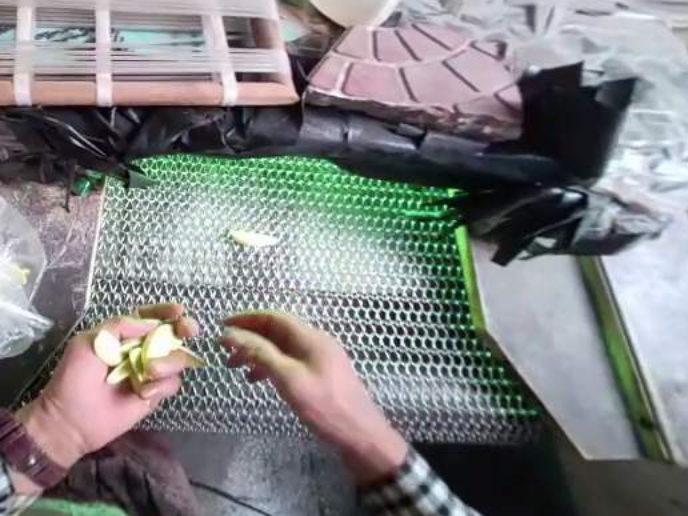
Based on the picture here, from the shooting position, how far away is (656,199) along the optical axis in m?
0.545

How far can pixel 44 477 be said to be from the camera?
248 mm

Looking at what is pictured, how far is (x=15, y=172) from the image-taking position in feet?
1.025

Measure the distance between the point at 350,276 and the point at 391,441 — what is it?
0.251m

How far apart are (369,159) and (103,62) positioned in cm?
26.2

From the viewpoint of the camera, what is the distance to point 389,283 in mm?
573

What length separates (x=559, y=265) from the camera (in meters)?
0.652

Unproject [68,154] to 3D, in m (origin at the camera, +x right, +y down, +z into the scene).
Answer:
(-0.221, -0.113, 0.295)

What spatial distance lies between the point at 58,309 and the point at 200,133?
0.859 feet

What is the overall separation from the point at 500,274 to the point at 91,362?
0.463 metres

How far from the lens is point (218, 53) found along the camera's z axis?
1.019 ft

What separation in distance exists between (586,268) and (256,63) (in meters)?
0.513

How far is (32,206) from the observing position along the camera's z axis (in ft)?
1.165

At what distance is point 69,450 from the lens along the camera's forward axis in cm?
26.1

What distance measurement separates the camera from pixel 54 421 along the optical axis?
25.3 centimetres

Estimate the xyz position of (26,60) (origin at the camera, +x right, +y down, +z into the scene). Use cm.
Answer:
(-21.7, -19.1, 22.6)

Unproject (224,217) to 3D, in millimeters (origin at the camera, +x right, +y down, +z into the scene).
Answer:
(-132, -59, 487)
